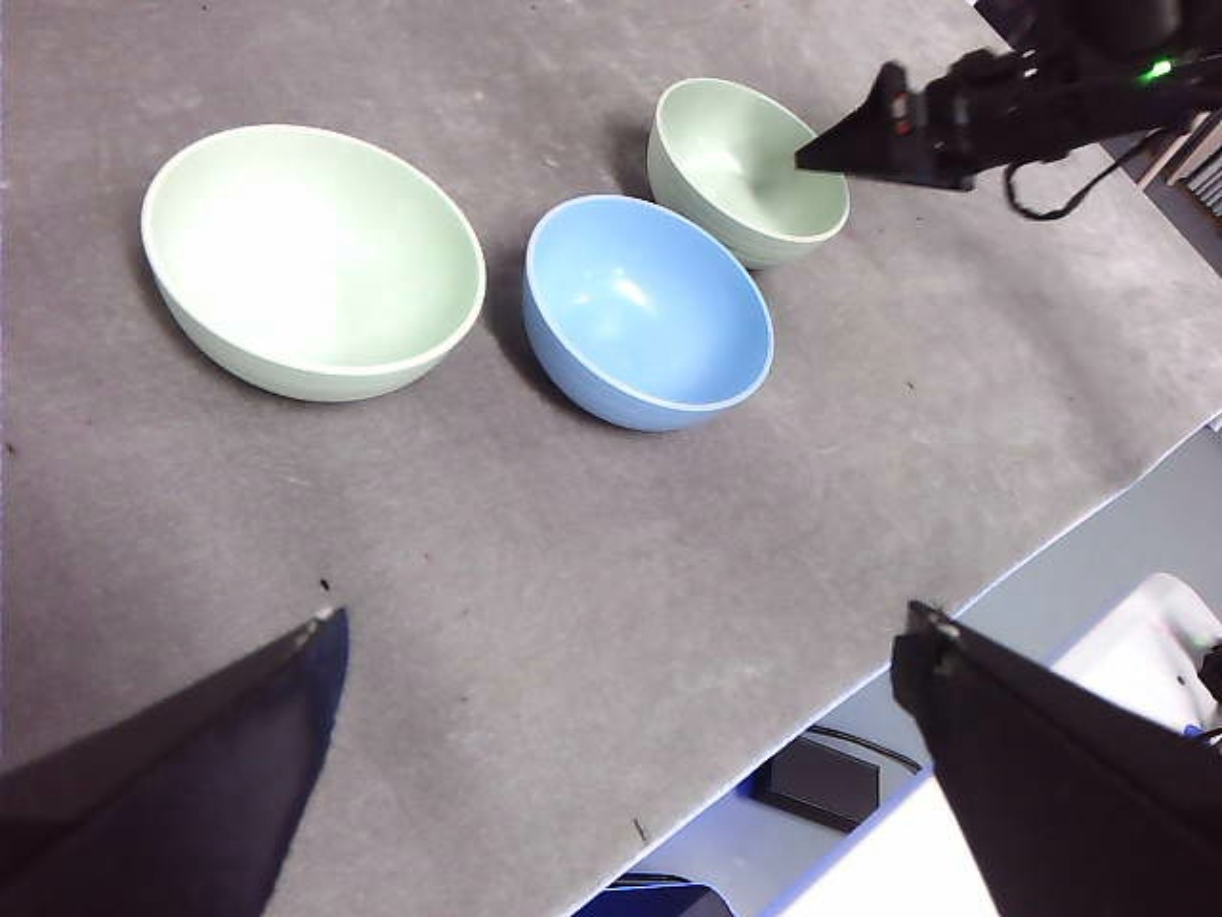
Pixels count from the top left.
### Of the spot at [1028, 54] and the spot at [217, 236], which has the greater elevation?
The spot at [1028, 54]

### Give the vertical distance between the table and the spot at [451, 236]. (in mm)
47 mm

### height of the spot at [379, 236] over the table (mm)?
24 mm

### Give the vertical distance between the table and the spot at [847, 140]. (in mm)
90 mm

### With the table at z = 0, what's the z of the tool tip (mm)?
226 mm

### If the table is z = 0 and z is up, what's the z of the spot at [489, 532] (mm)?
0 mm

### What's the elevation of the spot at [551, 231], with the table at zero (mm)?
48 mm

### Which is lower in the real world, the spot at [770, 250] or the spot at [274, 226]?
The spot at [274, 226]

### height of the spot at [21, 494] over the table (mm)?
0 mm

